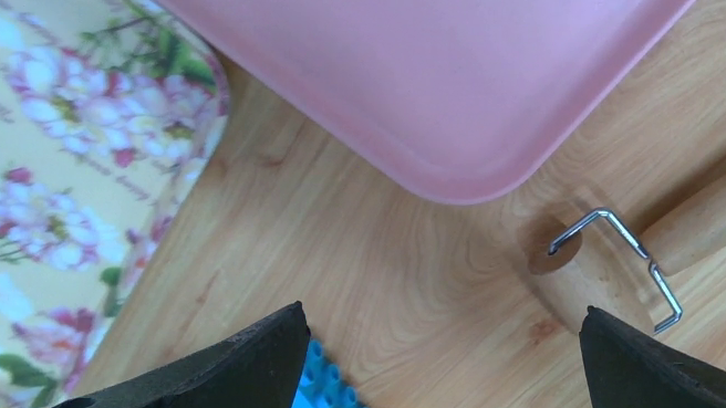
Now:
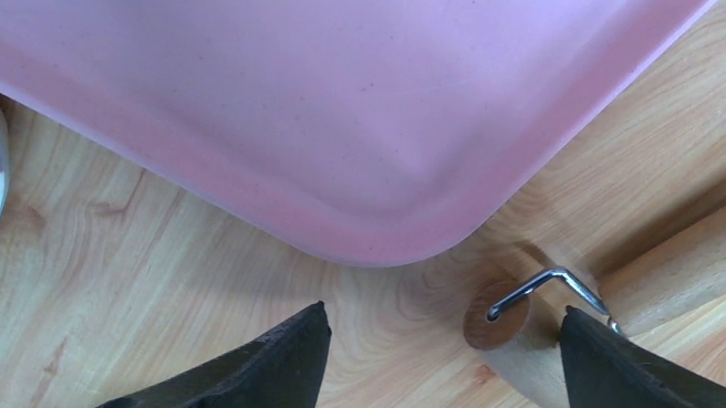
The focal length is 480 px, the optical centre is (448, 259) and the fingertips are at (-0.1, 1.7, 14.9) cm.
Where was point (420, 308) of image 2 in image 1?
[486, 260]
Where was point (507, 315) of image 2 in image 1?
[563, 249]
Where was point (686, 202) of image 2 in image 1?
[701, 172]
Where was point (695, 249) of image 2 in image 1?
[714, 194]
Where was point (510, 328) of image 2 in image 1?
[566, 257]
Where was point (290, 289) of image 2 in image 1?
[386, 235]
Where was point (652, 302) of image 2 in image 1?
[683, 238]
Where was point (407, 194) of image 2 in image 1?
[481, 154]
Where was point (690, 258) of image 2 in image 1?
[711, 201]
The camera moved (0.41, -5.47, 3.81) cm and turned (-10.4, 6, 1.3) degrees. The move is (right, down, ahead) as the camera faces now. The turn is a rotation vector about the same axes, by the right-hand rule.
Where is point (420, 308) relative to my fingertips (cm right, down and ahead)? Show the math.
Match in image 1: (486, 260)
Lens distortion: small
With the camera's turn undone = (486, 260) rotated by (10.4, -6, -1.3) degrees = (435, 172)
Shift in y = 172 - 308 = -136 px
Pixels from centre = 172 - 259 = -87 px
Depth = (focal length * move down - pixels from centre * move ahead) / shift = (480 * (-5.47) - (-87) * 3.81) / (-136) = (-2625.6 - (-331.47)) / (-136) = -2294.13 / (-136) = 16.9 cm
Right of the camera = (x - centre x) * depth / focal length = (420 - 448) * 16.9 / 480 = -1.0 cm
Down from the camera = (y - centre y) * depth / focal length = (308 - 259) * 16.9 / 480 = 1.7 cm
Offset = (right, down, depth) - fingertips = (-1.0, 1.7, 16.9) - (-0.1, 1.7, 14.9) = (-0.9, 0.0, 2.0) cm
Between the fingers? maybe
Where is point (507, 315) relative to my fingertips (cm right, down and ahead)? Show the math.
Match in image 1: (563, 249)
Lens distortion: small
With the camera's turn undone = (563, 249) rotated by (10.4, -6, -1.3) degrees = (511, 159)
Shift in y = 159 - 315 = -156 px
Pixels from centre = 159 - 259 = -100 px
Depth = (focal length * move down - pixels from centre * move ahead) / shift = (480 * (-5.47) - (-100) * 3.81) / (-156) = (-2625.6 - (-381)) / (-156) = -2244.6 / (-156) = 14.4 cm
Right of the camera = (x - centre x) * depth / focal length = (507 - 448) * 14.4 / 480 = 1.8 cm
Down from the camera = (y - centre y) * depth / focal length = (315 - 259) * 14.4 / 480 = 1.7 cm
Offset = (right, down, depth) - fingertips = (1.8, 1.7, 14.4) - (-0.1, 1.7, 14.9) = (1.9, 0.0, -0.5) cm
Between the fingers? yes
